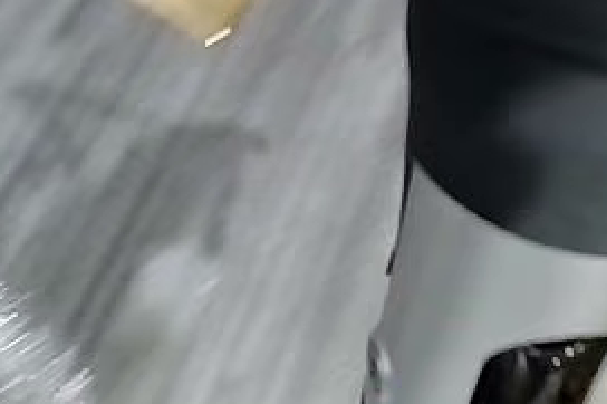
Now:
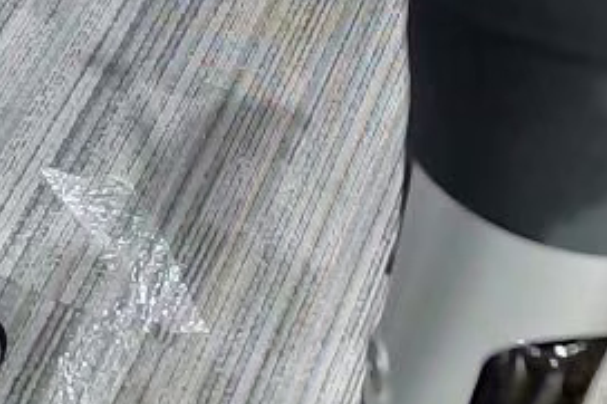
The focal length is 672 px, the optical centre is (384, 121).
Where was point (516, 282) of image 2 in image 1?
on the gripper
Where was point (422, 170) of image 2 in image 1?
on the gripper
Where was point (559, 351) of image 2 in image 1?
on the gripper
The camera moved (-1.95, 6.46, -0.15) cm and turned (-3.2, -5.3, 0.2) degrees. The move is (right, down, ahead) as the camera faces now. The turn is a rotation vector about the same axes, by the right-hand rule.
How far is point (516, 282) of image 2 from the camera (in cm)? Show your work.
Same point in image 1: it moves with the camera, so can't triangulate
Depth by eye ≈ 8.6 cm
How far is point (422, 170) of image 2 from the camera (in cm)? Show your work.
Same point in image 1: it moves with the camera, so can't triangulate
Depth by eye ≈ 8.8 cm
